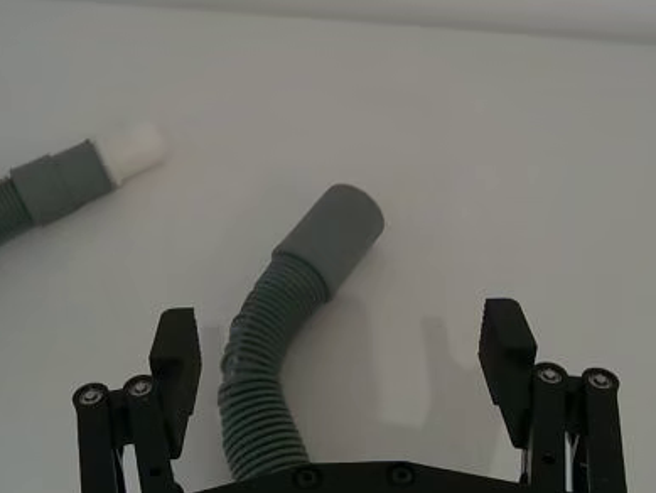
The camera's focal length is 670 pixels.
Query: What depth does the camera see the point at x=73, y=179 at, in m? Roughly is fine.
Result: About 0.30 m.
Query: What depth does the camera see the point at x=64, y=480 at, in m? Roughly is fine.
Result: About 0.23 m.
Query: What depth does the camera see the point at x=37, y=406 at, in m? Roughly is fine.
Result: About 0.25 m.
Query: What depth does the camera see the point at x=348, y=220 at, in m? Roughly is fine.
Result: About 0.26 m.
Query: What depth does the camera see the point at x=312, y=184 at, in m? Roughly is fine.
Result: About 0.32 m.
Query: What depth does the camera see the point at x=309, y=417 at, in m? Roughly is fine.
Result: About 0.25 m.
